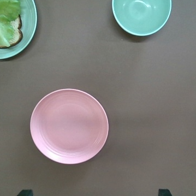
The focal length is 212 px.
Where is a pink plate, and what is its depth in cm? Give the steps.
Position in the image: (69, 125)
Edge pixels: (30, 126), (108, 126)
Apparent size = 108 - 30 = 78 px
Real size ≈ 19.8 cm
Distance from the camera = focal length · real size / apparent size = 212 · 19.8 / 78 = 53.8 cm
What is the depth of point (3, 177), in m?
0.58
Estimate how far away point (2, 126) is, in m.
0.55
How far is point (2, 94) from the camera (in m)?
0.54
